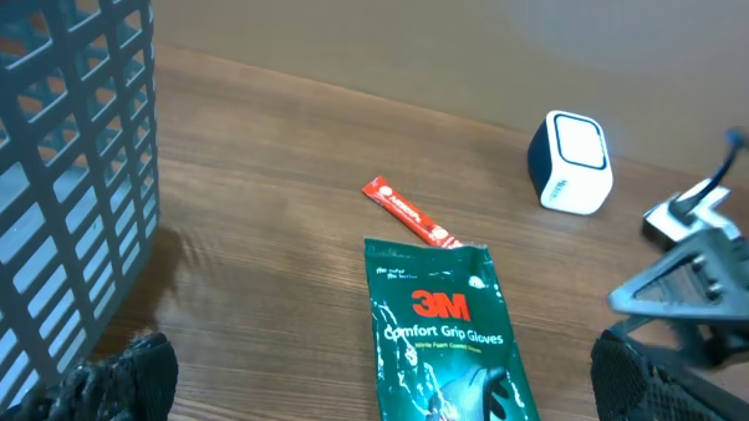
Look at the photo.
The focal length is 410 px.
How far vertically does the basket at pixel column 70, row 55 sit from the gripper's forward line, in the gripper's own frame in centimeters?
5.7 up
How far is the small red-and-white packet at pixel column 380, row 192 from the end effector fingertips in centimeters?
38.7
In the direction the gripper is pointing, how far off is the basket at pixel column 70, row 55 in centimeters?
11.0
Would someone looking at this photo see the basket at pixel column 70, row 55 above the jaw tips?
yes
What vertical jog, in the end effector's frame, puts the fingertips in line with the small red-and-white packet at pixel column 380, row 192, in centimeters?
11.8 down
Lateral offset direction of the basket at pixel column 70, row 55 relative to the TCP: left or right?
left
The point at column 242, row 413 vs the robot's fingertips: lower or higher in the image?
lower
